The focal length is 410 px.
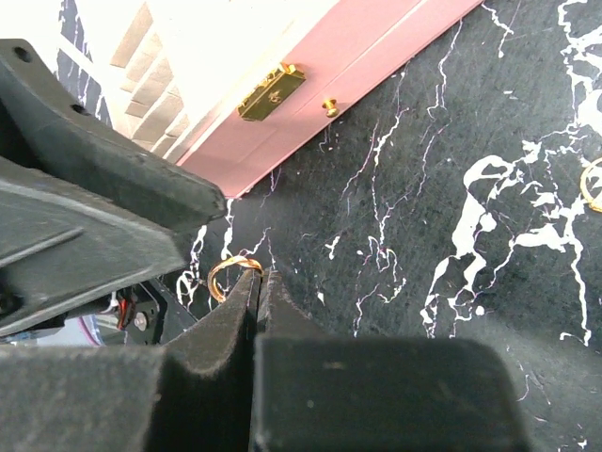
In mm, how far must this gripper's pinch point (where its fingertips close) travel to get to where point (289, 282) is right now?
137

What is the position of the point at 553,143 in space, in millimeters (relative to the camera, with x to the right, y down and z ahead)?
(108, -35, 178)

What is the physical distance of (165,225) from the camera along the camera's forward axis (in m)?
0.17

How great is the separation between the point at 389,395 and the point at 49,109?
17.9 centimetres

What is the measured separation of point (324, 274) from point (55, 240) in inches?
6.49

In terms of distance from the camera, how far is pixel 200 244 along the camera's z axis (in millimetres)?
347

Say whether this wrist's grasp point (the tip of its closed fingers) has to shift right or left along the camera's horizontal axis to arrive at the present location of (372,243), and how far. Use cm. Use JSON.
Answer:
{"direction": "right", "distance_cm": 5.6}

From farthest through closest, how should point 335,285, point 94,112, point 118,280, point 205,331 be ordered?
point 94,112 > point 335,285 > point 118,280 > point 205,331

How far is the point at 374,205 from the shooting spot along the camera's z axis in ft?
0.78

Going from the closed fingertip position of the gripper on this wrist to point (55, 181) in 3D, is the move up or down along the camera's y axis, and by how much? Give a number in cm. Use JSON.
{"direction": "up", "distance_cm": 3.4}

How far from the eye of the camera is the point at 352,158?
244 millimetres

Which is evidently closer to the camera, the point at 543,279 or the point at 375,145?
the point at 543,279

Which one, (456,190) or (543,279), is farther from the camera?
(456,190)

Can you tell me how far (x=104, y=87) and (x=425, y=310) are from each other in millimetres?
241

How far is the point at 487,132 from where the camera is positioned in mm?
195

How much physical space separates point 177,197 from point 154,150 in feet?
0.30

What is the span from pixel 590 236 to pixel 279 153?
0.17 metres

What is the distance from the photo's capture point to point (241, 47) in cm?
18.4

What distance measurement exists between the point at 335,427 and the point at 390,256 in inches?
8.21

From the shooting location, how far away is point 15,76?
0.520 ft

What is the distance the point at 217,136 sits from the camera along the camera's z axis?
0.21 metres

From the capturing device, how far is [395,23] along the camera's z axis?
180mm

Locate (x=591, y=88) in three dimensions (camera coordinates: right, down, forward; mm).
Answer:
(117, -56, 169)

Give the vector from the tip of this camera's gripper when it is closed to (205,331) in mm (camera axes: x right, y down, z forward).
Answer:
(-6, 3, -62)

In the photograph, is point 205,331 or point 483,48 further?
point 483,48

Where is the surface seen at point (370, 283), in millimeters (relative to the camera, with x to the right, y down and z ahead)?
(40, 34, 242)

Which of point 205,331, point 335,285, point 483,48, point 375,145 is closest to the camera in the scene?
point 205,331
